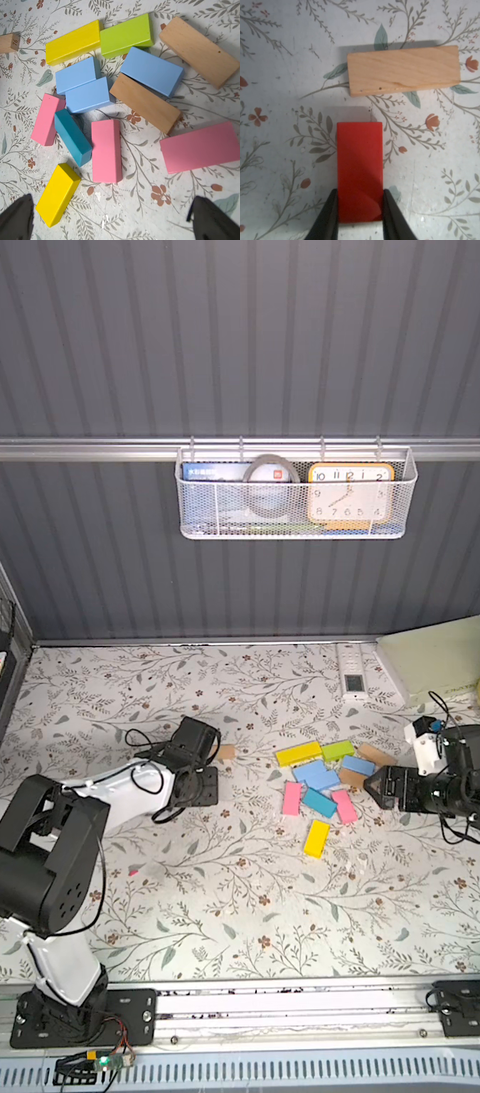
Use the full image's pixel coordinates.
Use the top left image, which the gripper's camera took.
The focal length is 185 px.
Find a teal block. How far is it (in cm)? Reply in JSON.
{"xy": [73, 140], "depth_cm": 19.9}
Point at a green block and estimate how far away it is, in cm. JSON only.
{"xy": [125, 35], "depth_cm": 20.7}
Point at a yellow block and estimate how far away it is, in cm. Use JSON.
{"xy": [73, 41], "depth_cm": 24.2}
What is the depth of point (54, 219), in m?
0.212
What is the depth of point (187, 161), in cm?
15.9
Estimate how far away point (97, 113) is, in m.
0.225
